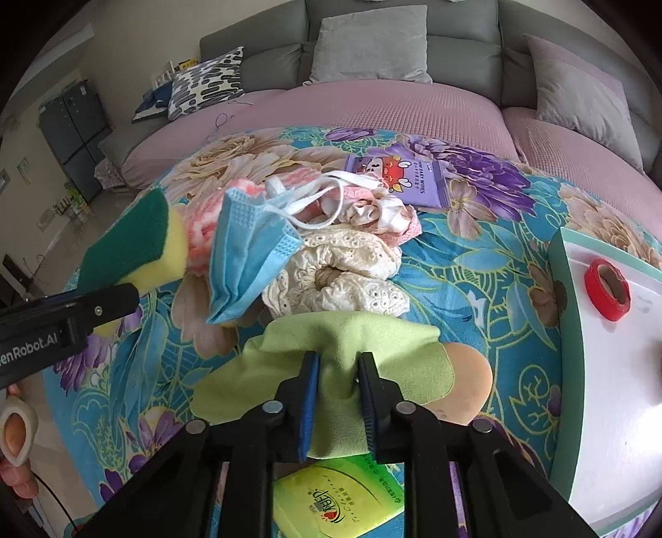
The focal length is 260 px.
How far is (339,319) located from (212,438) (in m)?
0.075

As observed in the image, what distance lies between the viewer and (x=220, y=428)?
0.067 metres

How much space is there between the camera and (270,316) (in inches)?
6.92

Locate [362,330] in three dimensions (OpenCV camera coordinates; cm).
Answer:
(1.2, 1.7, 11.5)

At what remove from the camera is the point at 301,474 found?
99mm

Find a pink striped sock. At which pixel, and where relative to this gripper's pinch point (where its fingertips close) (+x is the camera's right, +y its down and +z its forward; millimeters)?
(197, 231), offset (-115, -87, 56)

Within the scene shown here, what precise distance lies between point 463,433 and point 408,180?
210 mm

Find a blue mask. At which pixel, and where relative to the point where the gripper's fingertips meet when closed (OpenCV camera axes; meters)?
(243, 256), offset (-0.046, -0.054, -0.011)

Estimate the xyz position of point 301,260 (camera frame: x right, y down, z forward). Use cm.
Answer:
(-2.0, -1.9, 14.6)

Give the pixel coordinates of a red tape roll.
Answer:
[608,290]

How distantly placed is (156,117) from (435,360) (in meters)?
1.556

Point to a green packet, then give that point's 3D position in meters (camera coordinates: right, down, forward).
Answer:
[344, 505], at (0.004, 0.098, 0.087)

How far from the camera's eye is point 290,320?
4.94 inches

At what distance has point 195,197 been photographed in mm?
280

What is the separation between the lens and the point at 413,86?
47.7 centimetres

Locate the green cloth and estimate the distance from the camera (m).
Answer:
(332, 364), 0.113 m

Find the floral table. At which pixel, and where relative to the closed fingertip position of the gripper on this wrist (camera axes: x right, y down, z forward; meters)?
(476, 265), offset (0.105, -0.057, 0.042)

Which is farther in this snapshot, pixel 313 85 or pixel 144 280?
pixel 313 85

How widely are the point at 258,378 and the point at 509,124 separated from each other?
0.761 metres

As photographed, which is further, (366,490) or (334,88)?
(334,88)

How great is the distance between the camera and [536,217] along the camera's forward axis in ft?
0.624

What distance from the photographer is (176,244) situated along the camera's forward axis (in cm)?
12.1

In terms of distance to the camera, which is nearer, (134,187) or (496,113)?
(496,113)
